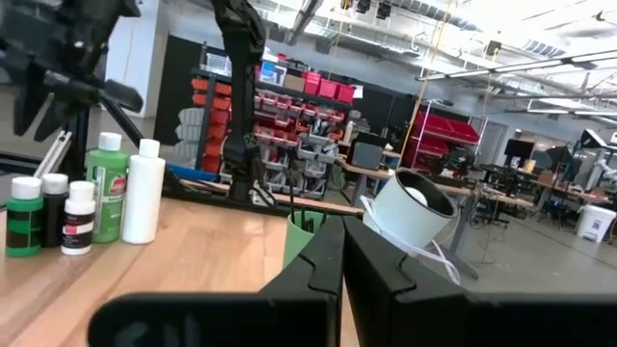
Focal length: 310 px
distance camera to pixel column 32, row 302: 33.4 centimetres
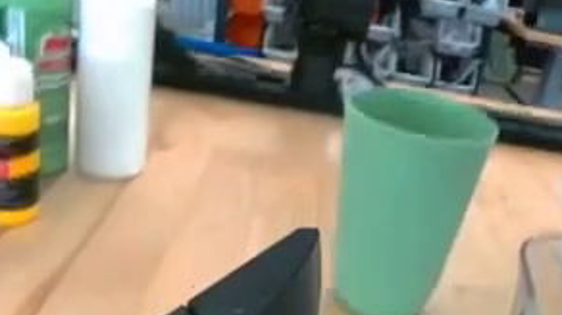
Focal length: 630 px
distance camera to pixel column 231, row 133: 60.6 centimetres
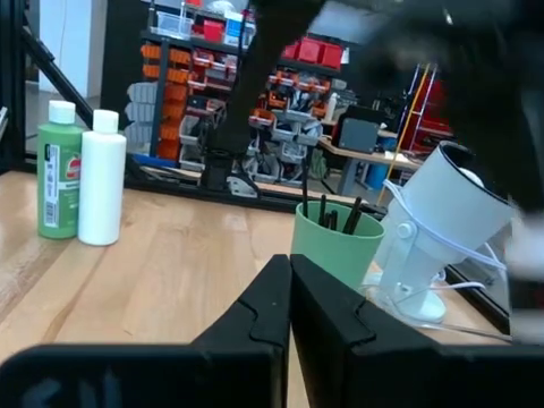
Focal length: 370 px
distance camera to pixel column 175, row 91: 237.6 centimetres
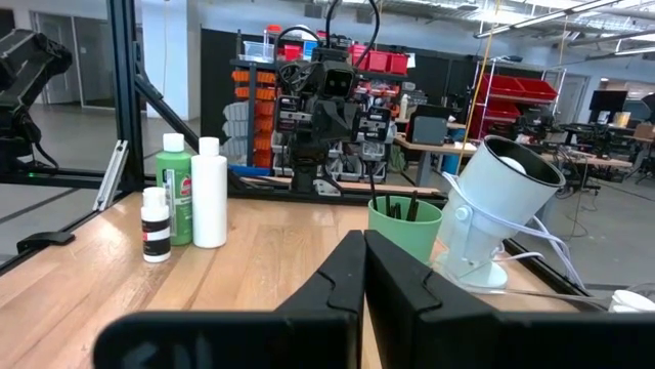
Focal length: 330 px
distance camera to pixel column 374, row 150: 226.9 centimetres
